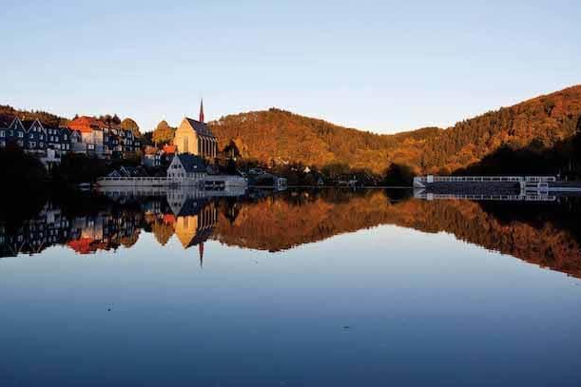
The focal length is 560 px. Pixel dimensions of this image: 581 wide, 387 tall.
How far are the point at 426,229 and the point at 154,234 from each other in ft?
41.5

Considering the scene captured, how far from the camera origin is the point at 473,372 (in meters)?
7.25

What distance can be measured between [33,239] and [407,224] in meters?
17.6

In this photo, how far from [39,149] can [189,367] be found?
8055 centimetres

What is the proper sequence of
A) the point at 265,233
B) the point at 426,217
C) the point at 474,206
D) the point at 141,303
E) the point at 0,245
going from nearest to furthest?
the point at 141,303
the point at 0,245
the point at 265,233
the point at 426,217
the point at 474,206

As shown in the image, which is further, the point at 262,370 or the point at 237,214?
the point at 237,214

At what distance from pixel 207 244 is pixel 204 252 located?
1936 millimetres

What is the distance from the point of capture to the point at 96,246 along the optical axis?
1998cm

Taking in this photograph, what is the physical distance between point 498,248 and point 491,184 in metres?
58.0

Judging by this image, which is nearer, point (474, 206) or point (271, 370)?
point (271, 370)

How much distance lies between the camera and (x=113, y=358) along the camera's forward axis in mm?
7793

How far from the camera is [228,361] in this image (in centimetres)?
763

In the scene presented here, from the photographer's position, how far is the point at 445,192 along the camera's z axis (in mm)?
78663

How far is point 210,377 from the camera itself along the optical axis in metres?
7.06

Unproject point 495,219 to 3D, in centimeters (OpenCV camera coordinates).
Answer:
(1159, 145, 3111)

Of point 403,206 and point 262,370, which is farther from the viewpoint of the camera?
point 403,206

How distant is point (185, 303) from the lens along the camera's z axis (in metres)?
11.3

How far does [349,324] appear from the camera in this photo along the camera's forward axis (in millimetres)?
9686

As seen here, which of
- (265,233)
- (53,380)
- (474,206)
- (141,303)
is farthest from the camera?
(474,206)

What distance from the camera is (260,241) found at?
22.0m

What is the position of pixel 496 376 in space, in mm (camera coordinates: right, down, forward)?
(2641, 2335, 7117)

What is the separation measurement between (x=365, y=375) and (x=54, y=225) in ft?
74.8

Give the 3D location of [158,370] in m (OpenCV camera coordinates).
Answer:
(-1.71, 2.29, 7.33)
